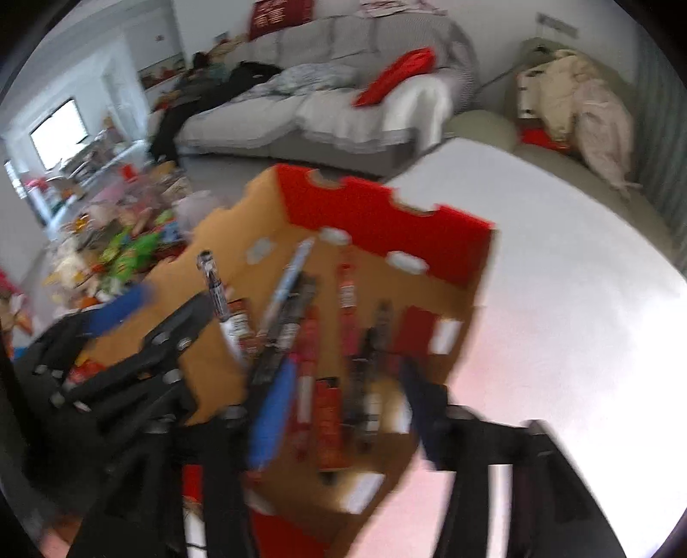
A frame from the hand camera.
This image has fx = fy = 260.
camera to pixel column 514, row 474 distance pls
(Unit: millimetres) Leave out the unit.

60

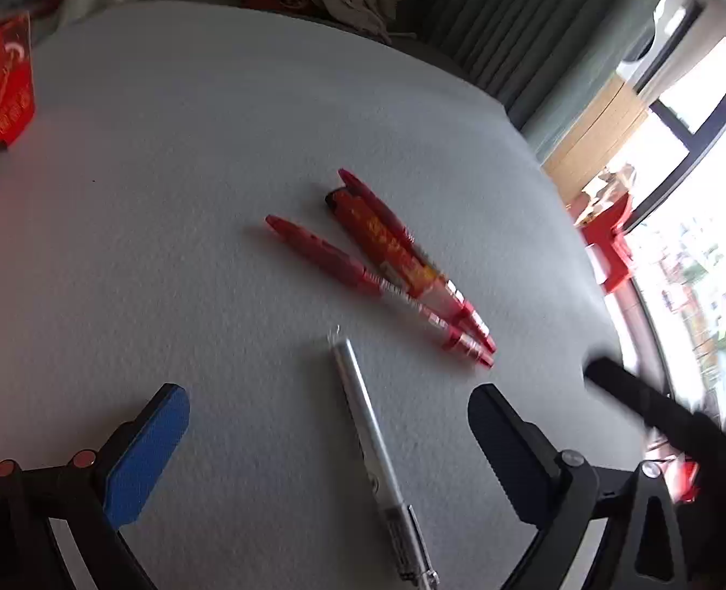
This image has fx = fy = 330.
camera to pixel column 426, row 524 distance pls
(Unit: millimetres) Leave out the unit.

113

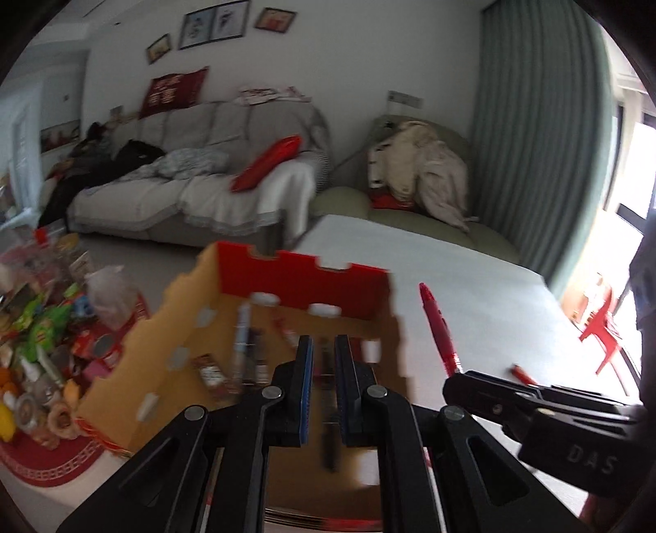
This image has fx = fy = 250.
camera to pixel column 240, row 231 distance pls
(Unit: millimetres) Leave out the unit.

1089

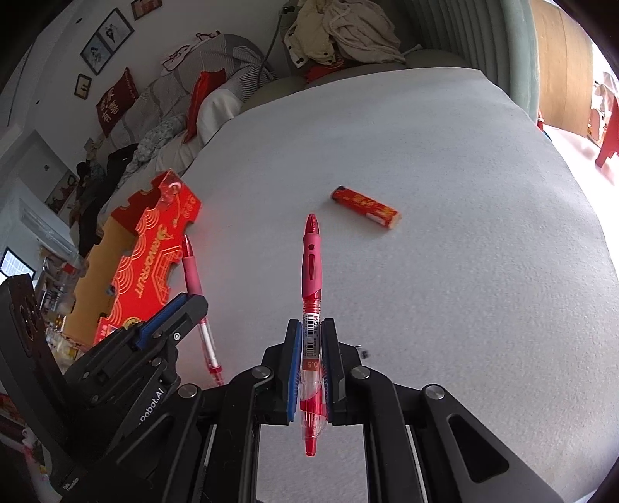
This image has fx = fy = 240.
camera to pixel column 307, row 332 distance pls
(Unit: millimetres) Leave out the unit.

104

